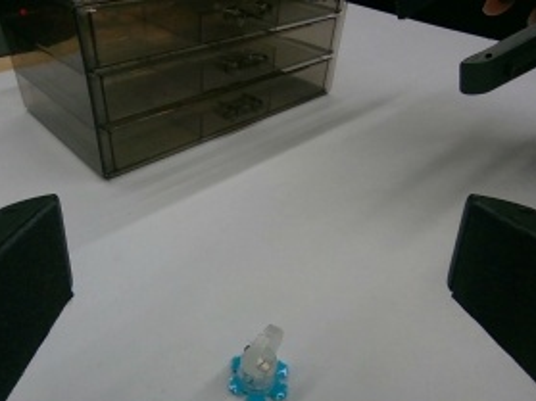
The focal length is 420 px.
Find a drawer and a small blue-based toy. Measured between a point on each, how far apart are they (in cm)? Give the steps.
Drawer: pixel (133, 91), depth ≈ 25.3 cm
Small blue-based toy: pixel (260, 371), depth ≈ 15.9 cm
Gap in the image plane ≈ 15.5 cm
Depth gap = 25.3 − 15.9 = 9.4 cm
Distance = √(gap in the image plane² + depth gap²) = √(15.5² + 9.4²) = 18.1 cm
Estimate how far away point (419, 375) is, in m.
0.177
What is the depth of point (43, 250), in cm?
8.2
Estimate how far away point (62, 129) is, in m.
0.294
